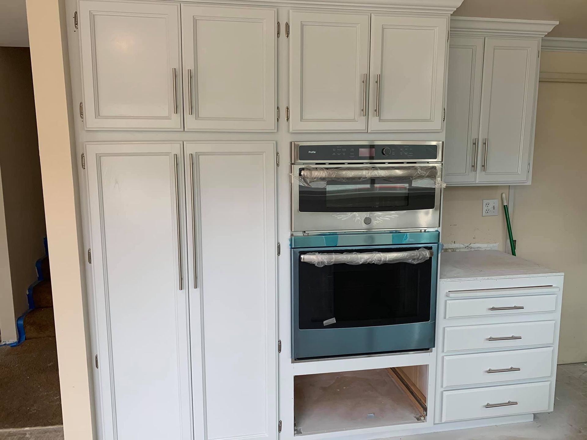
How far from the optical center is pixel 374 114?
2.05 meters

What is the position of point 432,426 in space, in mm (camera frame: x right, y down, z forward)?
(786, 1165, 2365)

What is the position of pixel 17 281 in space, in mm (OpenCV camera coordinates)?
(-2300, 514, 3498)

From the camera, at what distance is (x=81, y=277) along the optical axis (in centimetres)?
193

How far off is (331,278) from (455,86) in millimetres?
1354

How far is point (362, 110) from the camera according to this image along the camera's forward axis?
6.70ft

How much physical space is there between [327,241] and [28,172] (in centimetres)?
312

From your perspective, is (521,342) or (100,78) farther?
(521,342)

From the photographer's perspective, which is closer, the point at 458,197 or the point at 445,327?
the point at 445,327

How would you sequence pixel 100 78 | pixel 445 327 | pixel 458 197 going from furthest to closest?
pixel 458 197, pixel 445 327, pixel 100 78

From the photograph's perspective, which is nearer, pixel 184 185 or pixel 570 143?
pixel 184 185

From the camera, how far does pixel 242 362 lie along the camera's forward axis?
2.11 m

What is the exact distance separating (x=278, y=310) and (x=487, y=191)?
1741 millimetres

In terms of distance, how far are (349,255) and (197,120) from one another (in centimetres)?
97

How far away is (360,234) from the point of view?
2107mm

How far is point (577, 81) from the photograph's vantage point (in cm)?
289

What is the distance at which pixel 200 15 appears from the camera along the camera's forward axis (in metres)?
1.87

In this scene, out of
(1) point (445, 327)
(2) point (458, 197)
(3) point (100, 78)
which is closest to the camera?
(3) point (100, 78)

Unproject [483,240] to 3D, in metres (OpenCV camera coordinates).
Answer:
(1.33, 0.14, 2.93)

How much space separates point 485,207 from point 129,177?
7.54 feet

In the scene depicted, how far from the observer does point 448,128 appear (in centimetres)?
248

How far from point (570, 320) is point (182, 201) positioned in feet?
9.72

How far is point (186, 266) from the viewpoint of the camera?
78.5 inches
